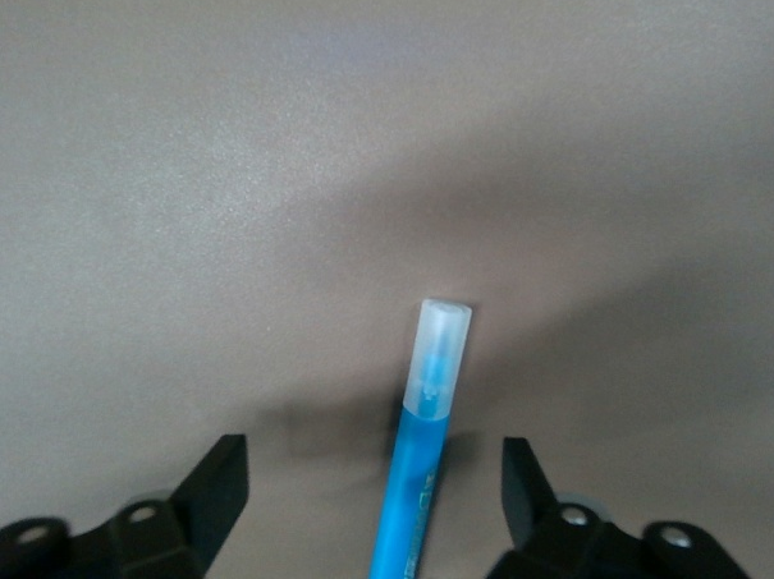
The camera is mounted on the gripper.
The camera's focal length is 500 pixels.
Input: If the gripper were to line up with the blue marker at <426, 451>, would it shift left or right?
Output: right
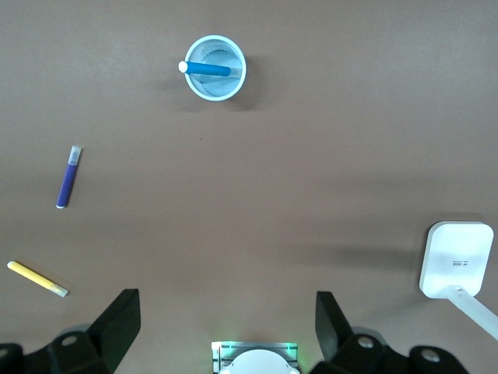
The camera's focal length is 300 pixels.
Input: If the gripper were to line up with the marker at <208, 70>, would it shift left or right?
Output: left
